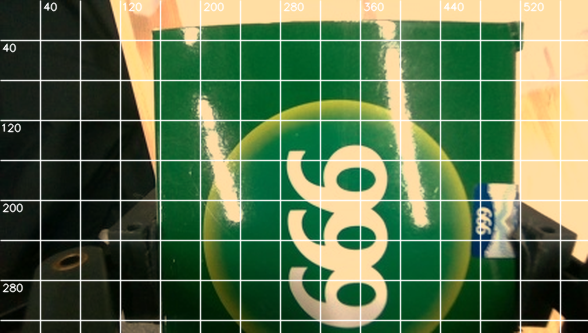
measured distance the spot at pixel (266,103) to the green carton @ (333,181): 2.2 cm
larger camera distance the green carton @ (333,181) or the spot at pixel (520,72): The spot at pixel (520,72)
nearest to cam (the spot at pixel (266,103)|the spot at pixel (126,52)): The spot at pixel (266,103)
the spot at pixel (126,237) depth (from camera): 6.5 cm
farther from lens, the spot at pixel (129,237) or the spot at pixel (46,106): The spot at pixel (46,106)
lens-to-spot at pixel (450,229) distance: 6.6 cm
